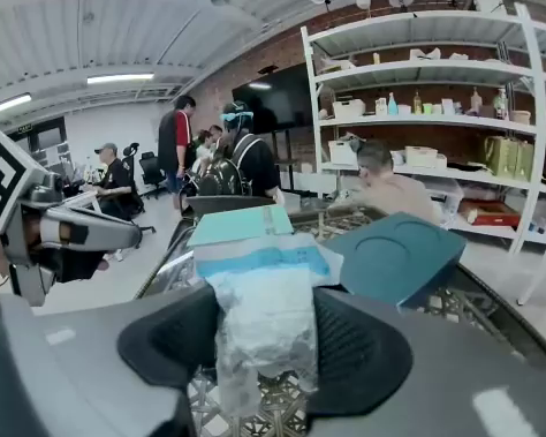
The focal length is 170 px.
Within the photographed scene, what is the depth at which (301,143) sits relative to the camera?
2.316 m

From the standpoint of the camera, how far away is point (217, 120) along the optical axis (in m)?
3.128

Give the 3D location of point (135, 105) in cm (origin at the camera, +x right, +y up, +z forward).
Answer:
(-361.8, 292.6, 325.7)

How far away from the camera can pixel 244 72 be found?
2298 mm

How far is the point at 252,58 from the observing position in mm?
2103

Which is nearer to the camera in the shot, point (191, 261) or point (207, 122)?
point (191, 261)

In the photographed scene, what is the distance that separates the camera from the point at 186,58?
2334 mm

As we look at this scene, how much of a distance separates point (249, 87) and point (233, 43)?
157.6 cm

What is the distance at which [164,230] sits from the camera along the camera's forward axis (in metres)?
2.079

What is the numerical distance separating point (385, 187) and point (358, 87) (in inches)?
62.84

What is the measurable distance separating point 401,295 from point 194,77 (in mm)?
4665

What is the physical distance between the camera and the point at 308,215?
0.541 meters

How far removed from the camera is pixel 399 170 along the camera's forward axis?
124.0 centimetres

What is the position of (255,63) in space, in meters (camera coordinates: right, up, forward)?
(-0.252, 2.408, 2.130)

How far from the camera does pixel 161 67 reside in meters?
2.286

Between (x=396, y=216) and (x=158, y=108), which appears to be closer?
(x=396, y=216)

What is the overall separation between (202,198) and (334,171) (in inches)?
70.59

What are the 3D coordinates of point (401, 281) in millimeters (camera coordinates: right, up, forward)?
(156, -79, 183)

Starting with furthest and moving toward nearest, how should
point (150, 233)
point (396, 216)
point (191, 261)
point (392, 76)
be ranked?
point (150, 233) → point (392, 76) → point (191, 261) → point (396, 216)

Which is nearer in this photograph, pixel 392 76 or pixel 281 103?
pixel 392 76

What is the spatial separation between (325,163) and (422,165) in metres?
0.869

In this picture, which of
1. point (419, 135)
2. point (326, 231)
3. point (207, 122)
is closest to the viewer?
point (326, 231)

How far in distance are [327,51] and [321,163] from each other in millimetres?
1267
